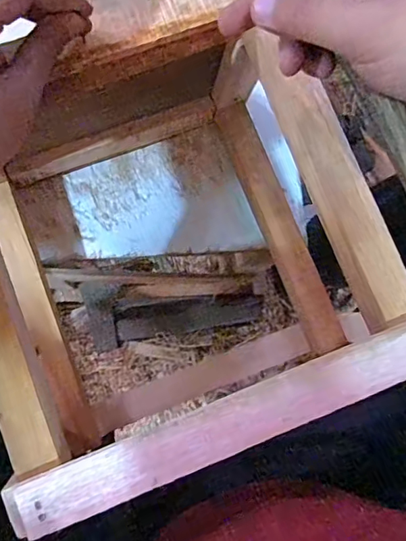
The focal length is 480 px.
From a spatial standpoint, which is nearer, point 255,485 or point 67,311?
point 255,485

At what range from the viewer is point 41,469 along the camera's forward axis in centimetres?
28.4

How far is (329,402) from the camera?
30.6cm

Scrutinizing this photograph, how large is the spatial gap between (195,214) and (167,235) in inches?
1.46

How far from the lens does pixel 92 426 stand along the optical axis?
0.439m

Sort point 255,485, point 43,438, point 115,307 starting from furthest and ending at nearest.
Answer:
point 115,307
point 255,485
point 43,438

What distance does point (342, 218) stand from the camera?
32.9cm

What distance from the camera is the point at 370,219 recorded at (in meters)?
0.328

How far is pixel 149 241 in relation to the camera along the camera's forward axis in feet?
1.619

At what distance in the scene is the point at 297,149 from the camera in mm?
341

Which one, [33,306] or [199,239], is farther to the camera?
[199,239]

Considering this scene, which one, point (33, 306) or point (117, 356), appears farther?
point (117, 356)

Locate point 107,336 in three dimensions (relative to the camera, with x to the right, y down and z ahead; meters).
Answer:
(-0.158, 0.106, 0.778)

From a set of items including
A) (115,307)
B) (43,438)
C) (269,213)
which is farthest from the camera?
(115,307)

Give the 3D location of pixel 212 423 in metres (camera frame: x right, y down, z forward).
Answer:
(0.004, 0.091, 0.296)

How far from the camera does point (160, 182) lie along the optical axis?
0.506 metres

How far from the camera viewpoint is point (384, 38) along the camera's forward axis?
226 millimetres

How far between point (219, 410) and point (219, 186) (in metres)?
0.274

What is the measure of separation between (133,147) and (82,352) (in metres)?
0.415

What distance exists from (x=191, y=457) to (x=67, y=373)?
0.607 ft

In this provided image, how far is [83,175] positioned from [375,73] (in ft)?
1.091

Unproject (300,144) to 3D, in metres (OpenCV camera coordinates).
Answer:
(0.067, -0.088, 0.338)

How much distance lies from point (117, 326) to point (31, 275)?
0.357 m
